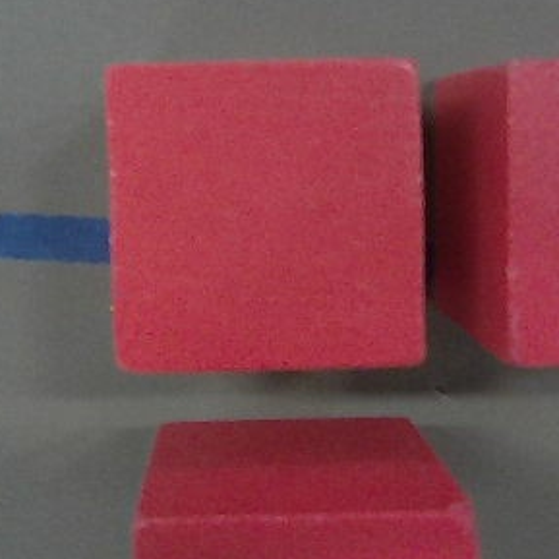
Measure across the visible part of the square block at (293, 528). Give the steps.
Actual size ≈ 4.9 cm
Edges: (136, 528), (474, 528)
Size in pixels = 474 - 136 = 338 px
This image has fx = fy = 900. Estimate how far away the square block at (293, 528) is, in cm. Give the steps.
Distance from the camera = focal length · actual size / size in pixels = 900 · 4.9 / 338 = 13.0 cm
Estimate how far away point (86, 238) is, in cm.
19.4
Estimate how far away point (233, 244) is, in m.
0.14
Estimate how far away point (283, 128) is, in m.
0.14
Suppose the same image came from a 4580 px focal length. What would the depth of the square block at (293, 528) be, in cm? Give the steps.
Distance from the camera = focal length · actual size / size in pixels = 4580 · 4.9 / 338 = 66.4 cm
